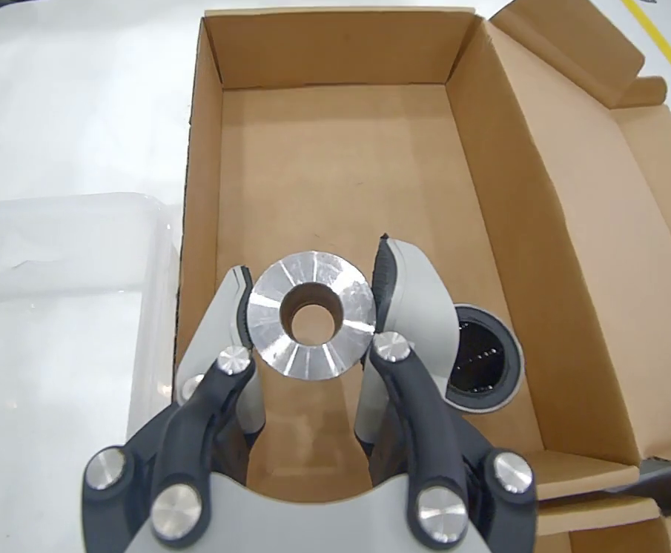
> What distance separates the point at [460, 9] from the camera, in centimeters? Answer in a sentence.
Relative to the camera, the point at [460, 9] sits at a depth of 26.3 cm.
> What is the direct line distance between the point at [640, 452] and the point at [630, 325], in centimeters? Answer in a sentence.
A string stretched from the point at [640, 452] to the point at [630, 325] would measure 6.8 cm.
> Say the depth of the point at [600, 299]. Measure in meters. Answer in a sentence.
The point at [600, 299] appears at a camera distance of 0.189 m.
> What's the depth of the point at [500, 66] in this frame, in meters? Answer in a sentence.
Along the camera's viewing axis, the point at [500, 66] is 0.249 m out.
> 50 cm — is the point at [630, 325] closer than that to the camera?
yes
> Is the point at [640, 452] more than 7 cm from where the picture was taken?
yes
